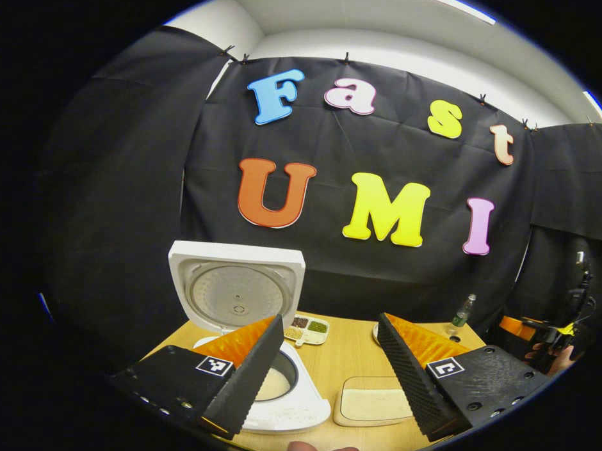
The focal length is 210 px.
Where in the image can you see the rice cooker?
(280, 397)

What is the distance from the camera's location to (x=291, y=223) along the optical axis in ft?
2.529

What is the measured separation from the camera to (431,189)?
2.299 feet

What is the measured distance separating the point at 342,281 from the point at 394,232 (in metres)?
0.301

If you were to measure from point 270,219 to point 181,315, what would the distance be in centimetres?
67.5

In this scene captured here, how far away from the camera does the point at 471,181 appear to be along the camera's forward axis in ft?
2.108

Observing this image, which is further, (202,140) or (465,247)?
(202,140)

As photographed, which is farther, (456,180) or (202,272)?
(456,180)

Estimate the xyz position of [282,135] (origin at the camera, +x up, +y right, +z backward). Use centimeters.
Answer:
(40.6, -8.7, -74.5)

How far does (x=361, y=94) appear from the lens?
2.233ft

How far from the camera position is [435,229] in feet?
2.337

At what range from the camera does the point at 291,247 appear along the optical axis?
0.779 metres

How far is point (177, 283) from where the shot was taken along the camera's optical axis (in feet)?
0.912

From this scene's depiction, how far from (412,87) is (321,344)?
1.257m

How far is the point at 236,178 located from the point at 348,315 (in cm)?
79.3

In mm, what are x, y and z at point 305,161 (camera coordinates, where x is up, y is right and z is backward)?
(276, 11, -747)

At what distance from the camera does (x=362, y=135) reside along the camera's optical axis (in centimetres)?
71.0
